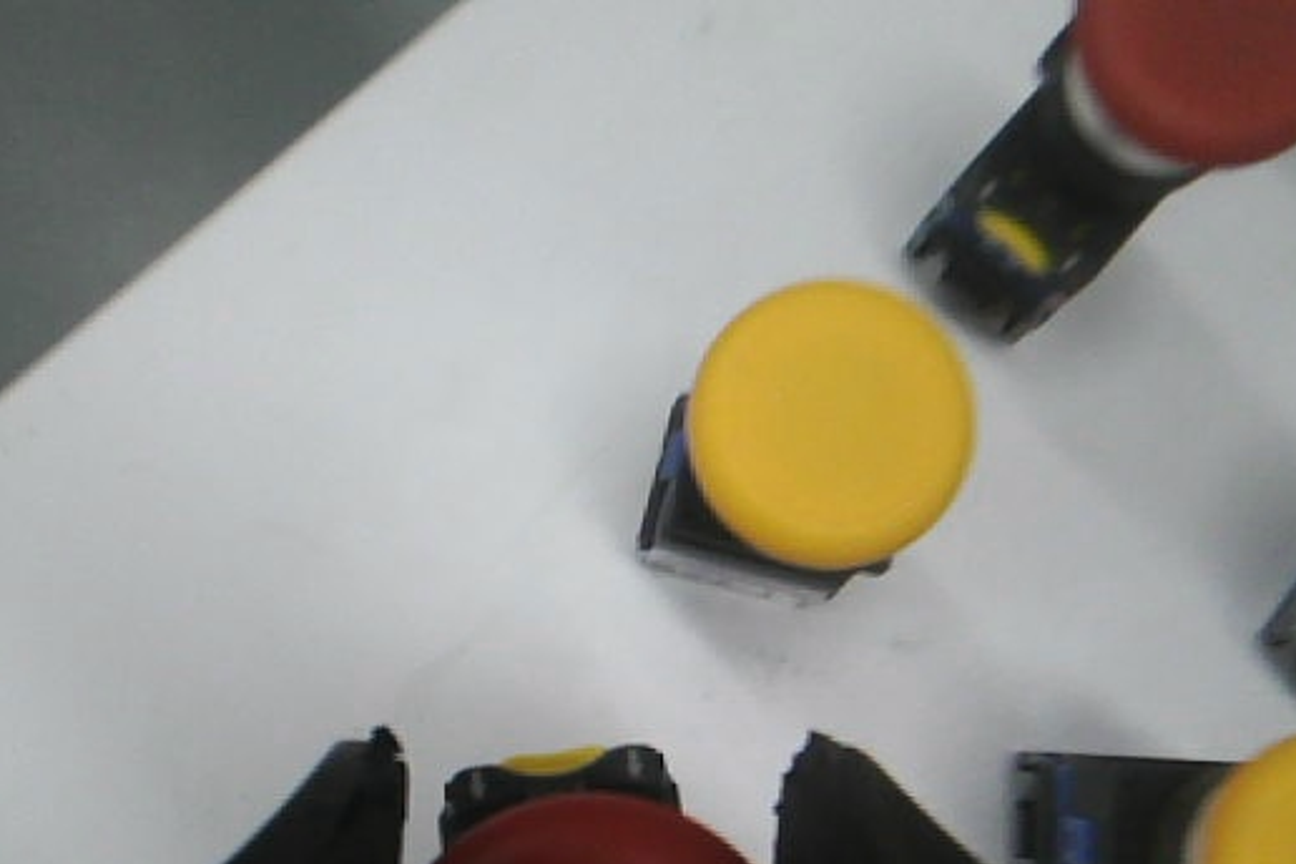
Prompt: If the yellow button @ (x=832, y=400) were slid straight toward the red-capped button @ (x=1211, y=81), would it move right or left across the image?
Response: Right

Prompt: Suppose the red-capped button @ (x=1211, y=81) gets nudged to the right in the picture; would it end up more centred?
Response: No

